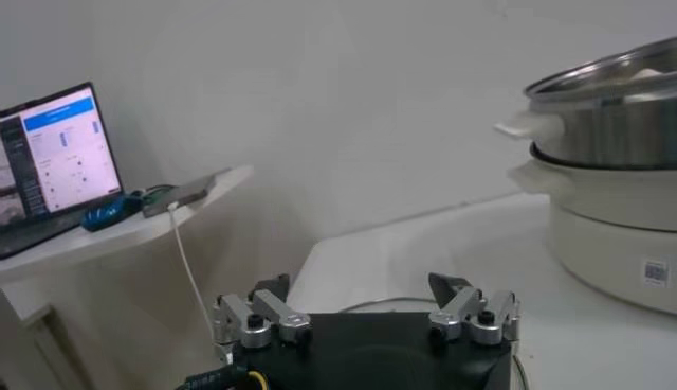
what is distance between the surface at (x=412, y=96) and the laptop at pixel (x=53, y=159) 753 mm
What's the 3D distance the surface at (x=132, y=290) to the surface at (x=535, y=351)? 982 mm
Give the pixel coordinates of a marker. Not in view
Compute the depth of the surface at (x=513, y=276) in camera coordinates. 443 mm
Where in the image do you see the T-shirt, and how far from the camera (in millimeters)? Not in view
